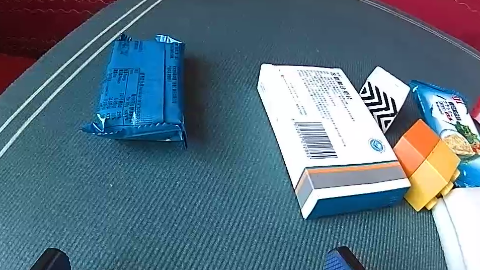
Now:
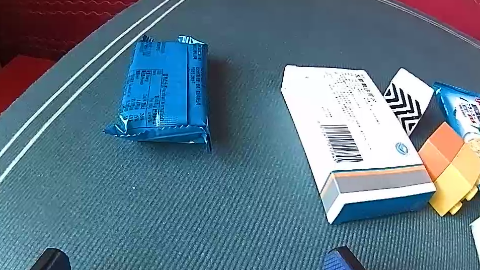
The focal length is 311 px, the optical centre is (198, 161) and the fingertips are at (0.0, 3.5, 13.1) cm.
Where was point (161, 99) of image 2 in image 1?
[137, 98]
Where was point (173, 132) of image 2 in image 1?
[150, 130]
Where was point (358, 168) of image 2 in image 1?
[332, 164]
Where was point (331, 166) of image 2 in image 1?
[305, 163]
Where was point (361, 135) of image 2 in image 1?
[336, 132]
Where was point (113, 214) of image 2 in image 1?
[92, 211]
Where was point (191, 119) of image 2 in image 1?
[167, 117]
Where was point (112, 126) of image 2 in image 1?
[90, 125]
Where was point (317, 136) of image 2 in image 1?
[291, 133]
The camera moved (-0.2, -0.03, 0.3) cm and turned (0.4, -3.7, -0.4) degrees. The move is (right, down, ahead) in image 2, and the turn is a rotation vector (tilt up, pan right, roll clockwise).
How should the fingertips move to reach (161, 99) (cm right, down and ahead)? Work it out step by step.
Match in image 1: (137, 98)
Lens distortion: small
With the camera's turn undone = (137, 98) rotated by (-0.4, 3.7, 0.4) degrees = (158, 101)
Shift in x = 158 - 161 = -3 px, too small to triangulate
Estimated depth ≈ 16.0 cm
Right of the camera = (x - centre x) · depth / focal length = (161 - 198) · 16.0 / 311 = -1.9 cm
Down from the camera = (y - centre y) · depth / focal length = (99 - 161) · 16.0 / 311 = -3.2 cm
Offset = (right, down, depth) - fingertips = (-1.9, -3.2, 16.0) - (0.0, 3.5, 13.1) = (-1.9, -6.7, 2.9) cm
Between the fingers? no
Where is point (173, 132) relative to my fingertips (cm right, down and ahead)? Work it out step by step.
Match in image 1: (150, 130)
Lens distortion: small
With the camera's turn undone = (150, 130) rotated by (-0.4, 3.7, 0.4) degrees = (171, 132)
Shift in x = 171 - 173 = -2 px, too small to triangulate
Estimated depth ≈ 15.3 cm
Right of the camera = (x - centre x) · depth / focal length = (173 - 198) · 15.3 / 311 = -1.2 cm
Down from the camera = (y - centre y) · depth / focal length = (132 - 161) · 15.3 / 311 = -1.4 cm
Offset = (right, down, depth) - fingertips = (-1.2, -1.4, 15.3) - (0.0, 3.5, 13.1) = (-1.2, -4.9, 2.2) cm
Between the fingers? no
